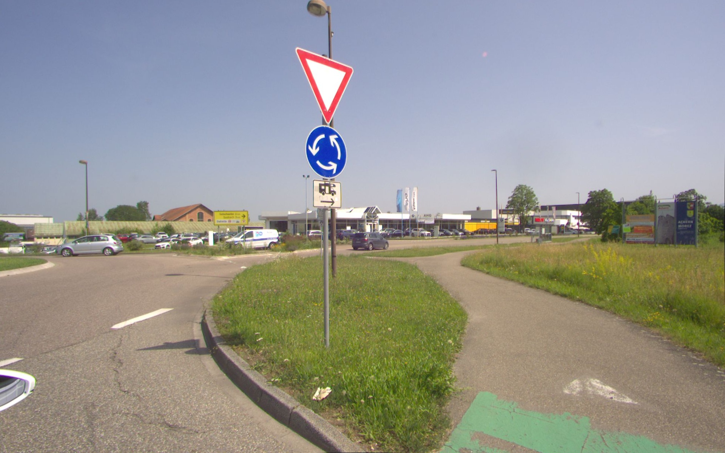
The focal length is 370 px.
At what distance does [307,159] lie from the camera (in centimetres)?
424

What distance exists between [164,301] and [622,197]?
134 feet

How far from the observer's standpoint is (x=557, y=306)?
772 centimetres

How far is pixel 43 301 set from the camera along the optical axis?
7760mm

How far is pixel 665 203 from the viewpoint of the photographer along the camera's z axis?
33435mm

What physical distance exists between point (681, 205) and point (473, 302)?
3521 centimetres

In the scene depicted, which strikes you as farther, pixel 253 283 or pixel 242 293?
pixel 253 283

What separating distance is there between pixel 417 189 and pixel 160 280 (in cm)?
5068

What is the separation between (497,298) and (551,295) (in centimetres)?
150

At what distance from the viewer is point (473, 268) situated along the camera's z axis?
16097mm

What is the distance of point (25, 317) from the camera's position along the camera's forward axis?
6402mm

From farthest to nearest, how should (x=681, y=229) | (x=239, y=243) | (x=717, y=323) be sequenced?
1. (x=681, y=229)
2. (x=239, y=243)
3. (x=717, y=323)

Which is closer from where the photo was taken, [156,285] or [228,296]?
[228,296]

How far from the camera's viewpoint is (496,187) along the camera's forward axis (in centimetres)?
4162

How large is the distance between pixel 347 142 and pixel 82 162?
127 ft

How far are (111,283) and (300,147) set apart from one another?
934cm

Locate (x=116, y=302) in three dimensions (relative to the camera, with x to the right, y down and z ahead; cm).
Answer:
(-520, 141, 781)

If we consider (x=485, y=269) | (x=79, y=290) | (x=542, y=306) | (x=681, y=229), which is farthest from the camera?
(x=681, y=229)

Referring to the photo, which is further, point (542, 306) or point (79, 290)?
point (79, 290)

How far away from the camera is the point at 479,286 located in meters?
10.6

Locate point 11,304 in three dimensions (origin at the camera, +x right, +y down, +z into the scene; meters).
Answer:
(-7.05, 1.37, 7.45)

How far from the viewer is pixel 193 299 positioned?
859cm

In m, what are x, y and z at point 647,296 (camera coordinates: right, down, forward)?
(5.67, 1.21, 7.39)
